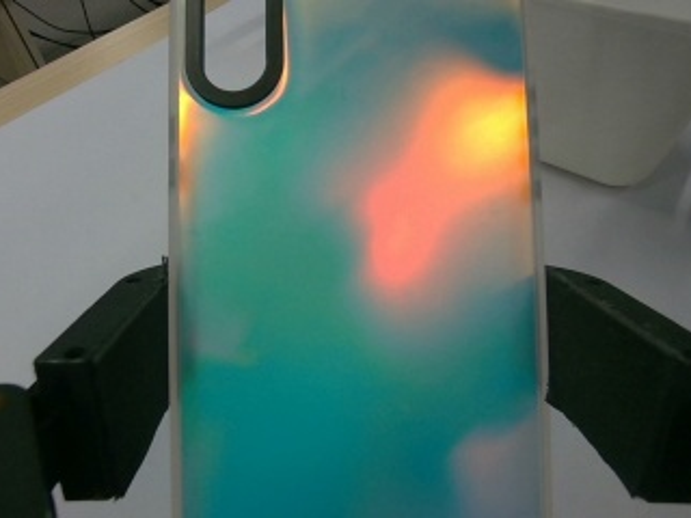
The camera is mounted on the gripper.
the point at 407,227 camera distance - 8.2 cm
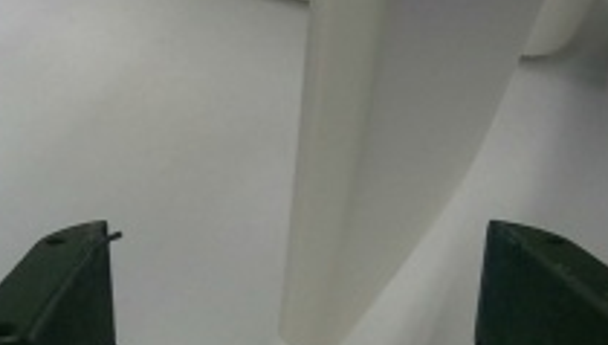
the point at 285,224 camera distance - 21.8 cm
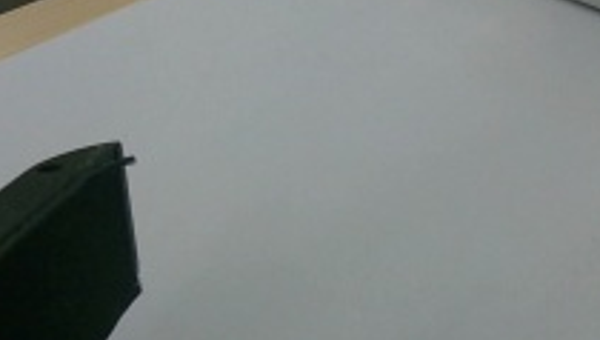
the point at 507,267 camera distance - 25.1 cm
